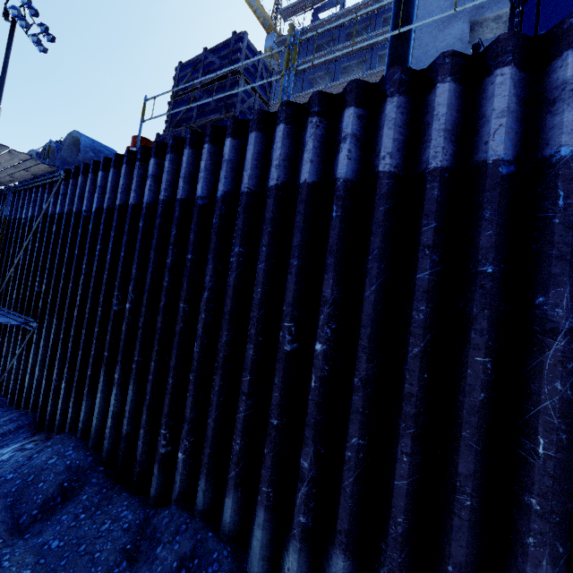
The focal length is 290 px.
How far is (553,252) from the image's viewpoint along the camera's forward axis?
7.68 feet

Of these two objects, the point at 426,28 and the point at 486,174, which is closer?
the point at 486,174

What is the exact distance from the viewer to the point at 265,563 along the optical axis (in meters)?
3.42

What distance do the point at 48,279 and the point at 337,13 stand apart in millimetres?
38517

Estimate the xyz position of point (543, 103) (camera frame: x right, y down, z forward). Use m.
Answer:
(2.32, -1.65, 2.58)

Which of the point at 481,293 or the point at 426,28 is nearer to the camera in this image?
the point at 481,293

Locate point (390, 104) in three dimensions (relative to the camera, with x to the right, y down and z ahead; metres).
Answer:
(1.17, -2.04, 3.21)

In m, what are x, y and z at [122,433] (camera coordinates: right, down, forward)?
(-2.90, 2.60, 5.05)

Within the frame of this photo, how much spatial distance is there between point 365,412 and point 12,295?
11.0m

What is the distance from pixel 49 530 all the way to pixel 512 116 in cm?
771

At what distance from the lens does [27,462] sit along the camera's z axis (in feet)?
17.2

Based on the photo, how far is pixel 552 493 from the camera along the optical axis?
2.19m

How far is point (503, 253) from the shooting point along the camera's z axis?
2.58 metres

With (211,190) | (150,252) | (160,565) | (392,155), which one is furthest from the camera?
(150,252)

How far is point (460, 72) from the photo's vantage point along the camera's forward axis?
2.95 meters

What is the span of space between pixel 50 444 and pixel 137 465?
2.30m

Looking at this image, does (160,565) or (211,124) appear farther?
(211,124)

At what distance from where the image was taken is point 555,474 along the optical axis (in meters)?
2.20

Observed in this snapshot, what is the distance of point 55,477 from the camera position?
4.91 meters

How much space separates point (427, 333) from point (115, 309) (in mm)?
5544

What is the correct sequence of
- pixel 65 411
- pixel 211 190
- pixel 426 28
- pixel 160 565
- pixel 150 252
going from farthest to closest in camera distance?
pixel 426 28, pixel 65 411, pixel 150 252, pixel 211 190, pixel 160 565

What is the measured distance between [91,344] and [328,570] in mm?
5863

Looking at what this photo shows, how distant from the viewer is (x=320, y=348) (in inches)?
130
